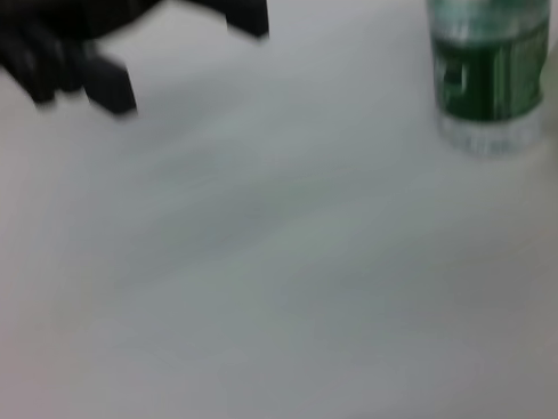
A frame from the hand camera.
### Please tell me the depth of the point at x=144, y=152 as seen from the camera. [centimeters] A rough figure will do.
It's roughly 47 cm from the lens.

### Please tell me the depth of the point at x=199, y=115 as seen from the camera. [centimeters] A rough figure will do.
It's roughly 48 cm from the lens.

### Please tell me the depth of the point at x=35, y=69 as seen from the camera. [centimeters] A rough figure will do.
It's roughly 28 cm from the lens.

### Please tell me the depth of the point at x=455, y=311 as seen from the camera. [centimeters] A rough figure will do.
It's roughly 33 cm from the lens.

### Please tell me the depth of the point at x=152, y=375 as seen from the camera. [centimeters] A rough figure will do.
It's roughly 34 cm from the lens.

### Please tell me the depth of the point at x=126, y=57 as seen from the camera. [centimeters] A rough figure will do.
It's roughly 55 cm from the lens.

